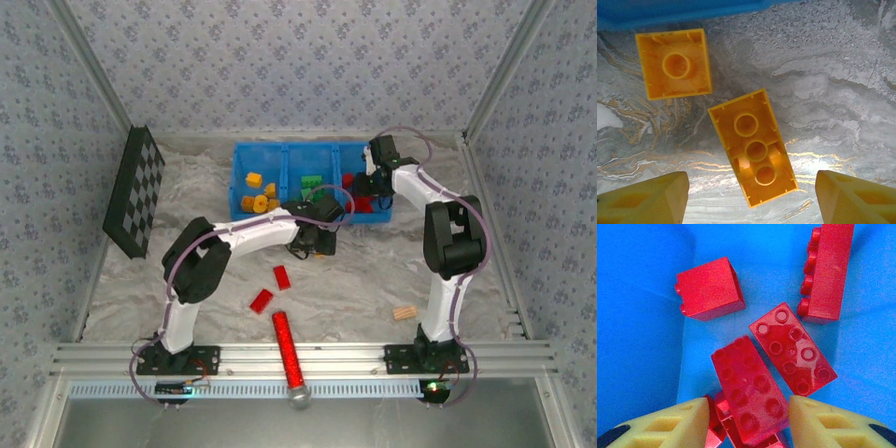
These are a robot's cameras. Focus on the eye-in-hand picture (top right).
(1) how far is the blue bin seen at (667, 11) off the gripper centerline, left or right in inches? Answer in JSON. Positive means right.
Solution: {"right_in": -1.4}
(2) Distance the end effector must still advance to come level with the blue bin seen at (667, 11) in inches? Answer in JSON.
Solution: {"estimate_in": 0.7}
